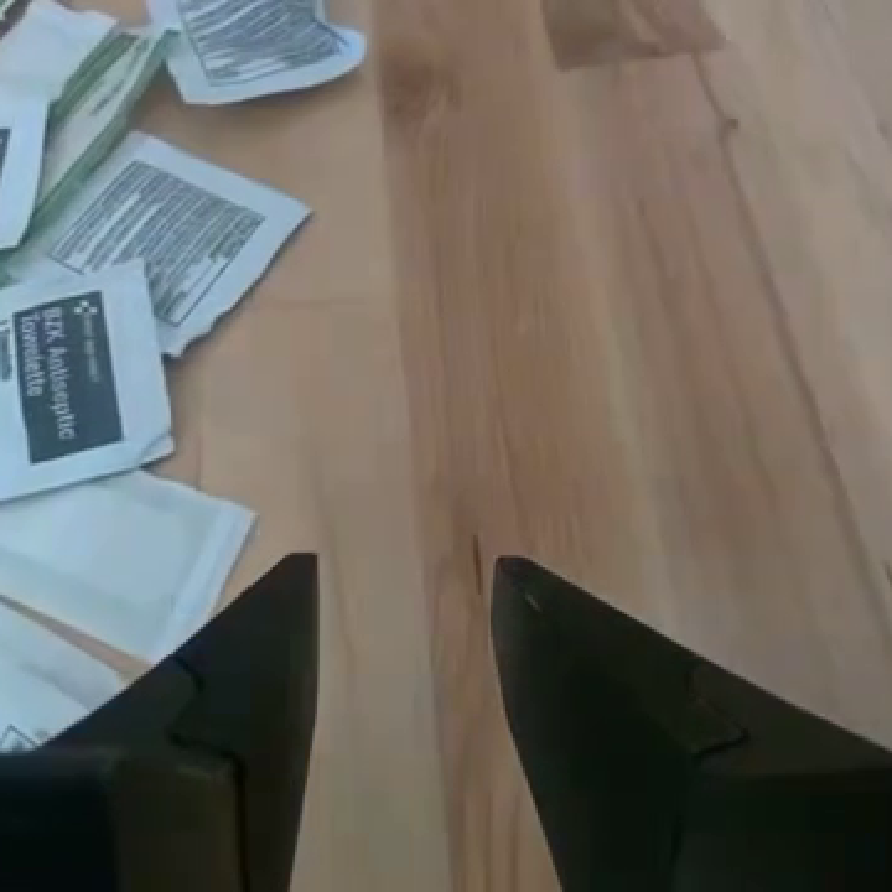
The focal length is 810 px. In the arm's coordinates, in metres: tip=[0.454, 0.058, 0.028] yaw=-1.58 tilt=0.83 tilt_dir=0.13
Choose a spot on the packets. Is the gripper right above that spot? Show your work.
Packets: pixel (33, 372)
Spot straight below the gripper: (430, 641)
Offset right in the image ≈ -0.083 m
Offset up in the image ≈ 0.059 m
Image right, in the arm's axes = (cos(yaw), sin(yaw)) = (cos(-1.58), sin(-1.58)) = (-0.009, -1.000)
Image up, in the arm's axes = (-sin(yaw), cos(yaw)) = (1.000, -0.009)
Move = offset right × image right + offset up × image up = -0.083 × (-0.009, -1.000) + 0.059 × (1.000, -0.009) = (0.060, 0.082) m
New position = tip + move = (0.454, 0.058) + (0.060, 0.082) = (0.514, 0.140) m
Length of the move = √(0.060² + 0.082²) = 0.102 m
Lined up (within 0.02 m)? 0.102 ≥ 0.02, so no
